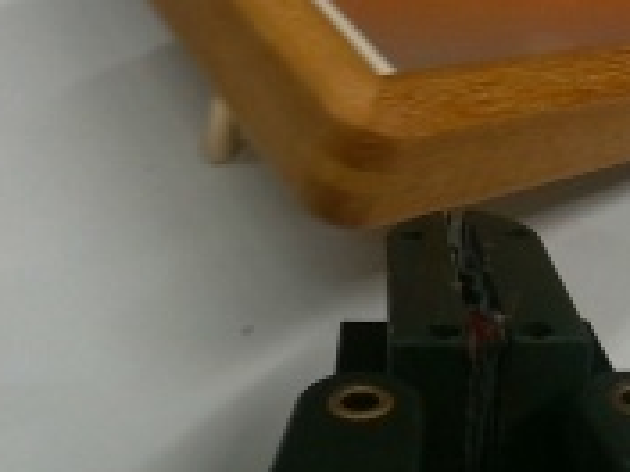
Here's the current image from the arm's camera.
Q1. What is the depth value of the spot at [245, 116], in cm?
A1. Roughly 12.9 cm

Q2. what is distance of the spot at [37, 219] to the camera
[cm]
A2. Roughly 17.1 cm

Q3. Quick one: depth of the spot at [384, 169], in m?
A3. Roughly 0.105 m

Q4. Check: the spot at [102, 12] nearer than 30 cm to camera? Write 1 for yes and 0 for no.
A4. 1

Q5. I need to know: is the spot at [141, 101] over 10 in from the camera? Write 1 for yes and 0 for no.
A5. 0

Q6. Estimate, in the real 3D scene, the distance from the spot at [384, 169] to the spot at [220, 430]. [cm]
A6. Roughly 6.3 cm

